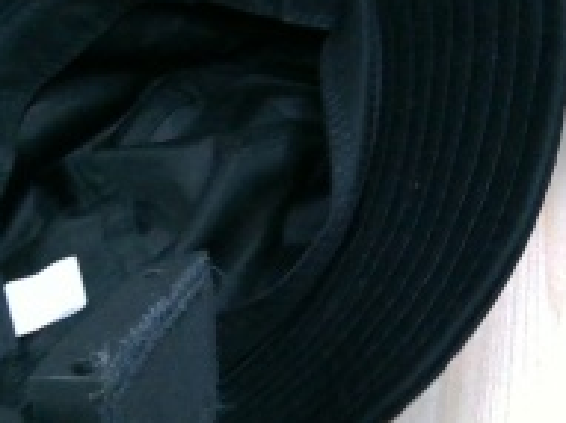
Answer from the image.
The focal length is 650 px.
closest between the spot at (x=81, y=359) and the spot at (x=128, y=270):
the spot at (x=81, y=359)
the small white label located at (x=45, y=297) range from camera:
26.0 cm
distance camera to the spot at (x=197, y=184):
26.1 cm
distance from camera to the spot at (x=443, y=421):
20.8 cm
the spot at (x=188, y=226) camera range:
25.4 cm
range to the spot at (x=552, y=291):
23.0 cm
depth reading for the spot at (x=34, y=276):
26.5 cm
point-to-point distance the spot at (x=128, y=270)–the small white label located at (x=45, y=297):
3.3 cm
